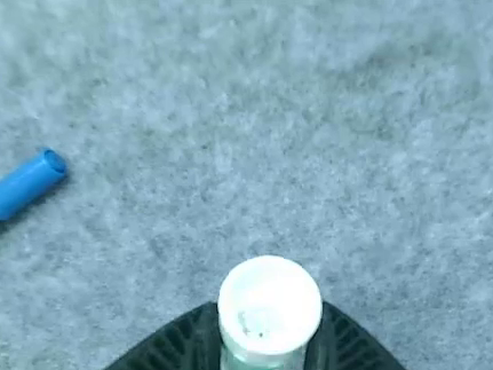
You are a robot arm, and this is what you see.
> For my lab report, what is the width of the white cap at (268, 301)?
24 mm
> From the camera, how far is the white cap at (268, 301)?
114 mm
